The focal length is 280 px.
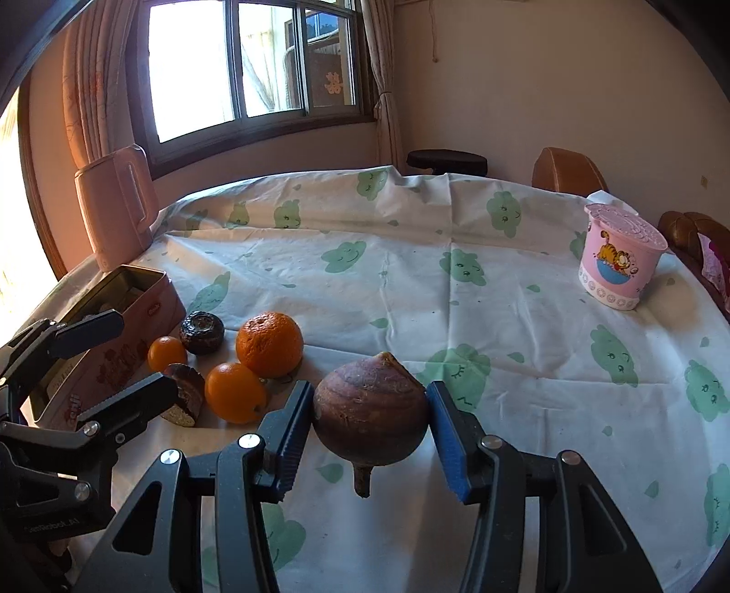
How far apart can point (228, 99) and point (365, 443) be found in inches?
66.19

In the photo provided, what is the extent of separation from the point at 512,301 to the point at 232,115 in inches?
63.45

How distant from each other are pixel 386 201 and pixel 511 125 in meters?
2.160

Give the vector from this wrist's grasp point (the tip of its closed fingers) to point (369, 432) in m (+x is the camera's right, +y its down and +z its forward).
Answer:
(-0.001, 0.005, -0.038)

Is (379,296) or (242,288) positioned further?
(242,288)

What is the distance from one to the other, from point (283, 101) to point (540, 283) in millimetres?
1842

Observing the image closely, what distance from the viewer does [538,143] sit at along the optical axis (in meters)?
1.580

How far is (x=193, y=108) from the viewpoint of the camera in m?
0.888

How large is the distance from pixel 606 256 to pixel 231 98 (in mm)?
1673

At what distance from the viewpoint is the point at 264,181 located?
38.8 cm

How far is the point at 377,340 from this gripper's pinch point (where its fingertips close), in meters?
0.071

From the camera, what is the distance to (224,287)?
262 mm

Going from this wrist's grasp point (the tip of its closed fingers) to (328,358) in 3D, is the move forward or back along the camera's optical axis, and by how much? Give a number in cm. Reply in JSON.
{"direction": "forward", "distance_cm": 5.9}

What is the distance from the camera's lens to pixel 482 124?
173.7cm

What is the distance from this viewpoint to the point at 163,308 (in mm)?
208

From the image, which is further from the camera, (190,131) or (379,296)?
(190,131)

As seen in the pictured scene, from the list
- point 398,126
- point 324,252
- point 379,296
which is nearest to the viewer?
point 379,296

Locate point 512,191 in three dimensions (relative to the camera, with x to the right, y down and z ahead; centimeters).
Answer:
(18.4, -15.6, 29.9)

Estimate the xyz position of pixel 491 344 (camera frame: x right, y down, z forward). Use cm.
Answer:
(8.7, 2.1, 18.4)

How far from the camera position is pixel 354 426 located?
0.092 m

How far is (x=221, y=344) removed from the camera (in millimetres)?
199

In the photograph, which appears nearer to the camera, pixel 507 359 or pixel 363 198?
pixel 507 359

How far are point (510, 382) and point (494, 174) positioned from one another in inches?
92.88

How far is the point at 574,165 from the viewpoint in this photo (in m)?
0.852

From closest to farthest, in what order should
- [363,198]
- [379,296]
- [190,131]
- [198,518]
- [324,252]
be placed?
[198,518] < [379,296] < [324,252] < [363,198] < [190,131]

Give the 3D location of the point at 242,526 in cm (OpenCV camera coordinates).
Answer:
(-2.7, 4.6, 4.3)

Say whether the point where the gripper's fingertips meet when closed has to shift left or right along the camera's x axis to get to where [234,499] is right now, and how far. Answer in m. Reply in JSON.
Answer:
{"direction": "left", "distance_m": 0.033}
